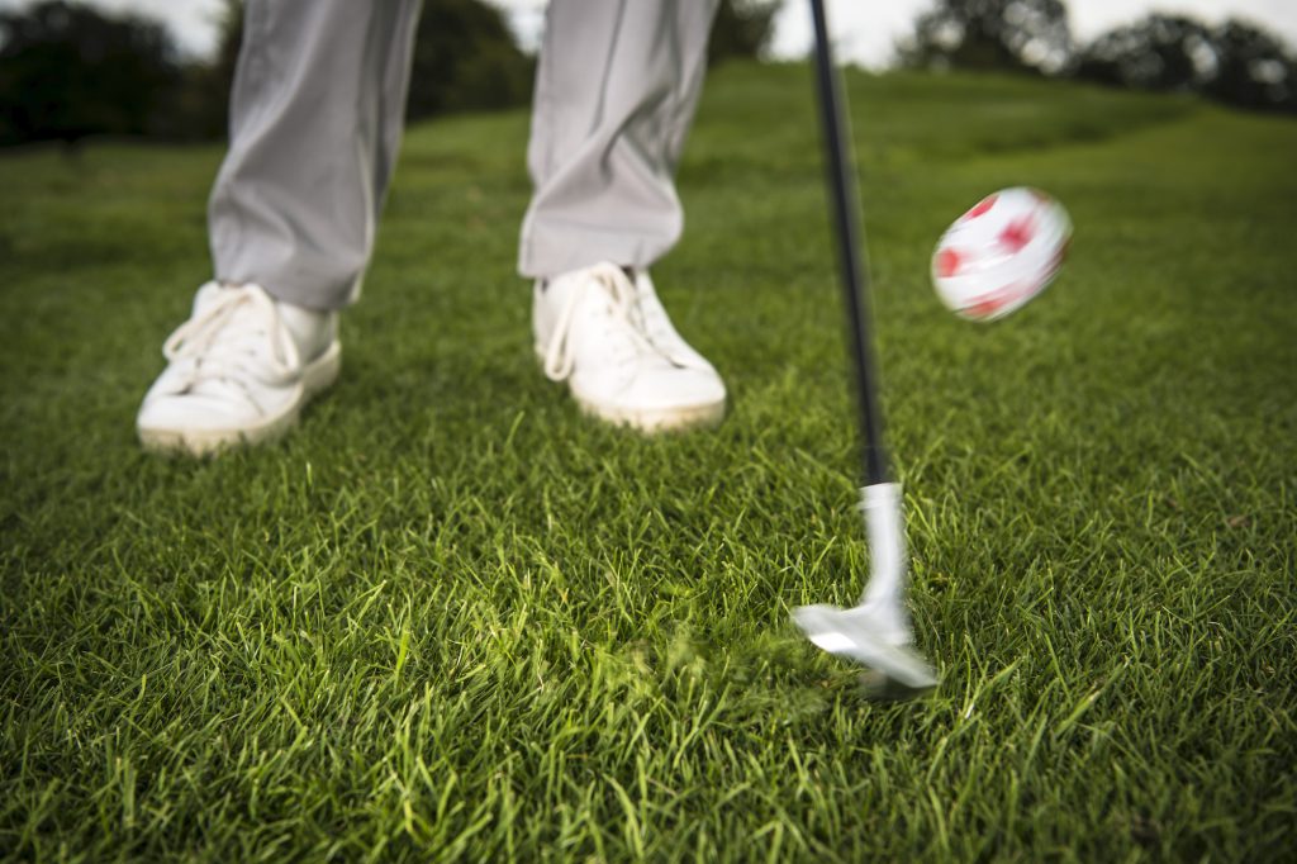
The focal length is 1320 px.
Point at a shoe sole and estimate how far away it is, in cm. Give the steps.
Location: (248, 433)
Opposite edges: (147, 449), (341, 366)
Size in pixels = √((341 − 147)² + (449 − 366)²) = 211 px
Real size ≈ 18.2 cm
Depth = focal length × real size / size in pixels = 1320 × 18.2 / 211 = 113.9 cm
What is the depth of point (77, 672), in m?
0.79
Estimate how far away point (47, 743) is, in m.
0.74
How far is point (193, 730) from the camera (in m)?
0.75
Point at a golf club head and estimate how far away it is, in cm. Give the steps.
Location: (868, 640)
Opposite edges: (798, 607), (935, 675)
Size in pixels = √((935 − 798)² + (675 − 607)²) = 153 px
Real size ≈ 8.5 cm
Depth = focal length × real size / size in pixels = 1320 × 8.5 / 153 = 73.3 cm
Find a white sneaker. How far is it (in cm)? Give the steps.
Location: (237, 371)
Opposite edges: (139, 433), (331, 312)
Size in pixels = √((331 − 139)² + (433 − 312)²) = 227 px
Real size ≈ 20.3 cm
Depth = focal length × real size / size in pixels = 1320 × 20.3 / 227 = 118.0 cm
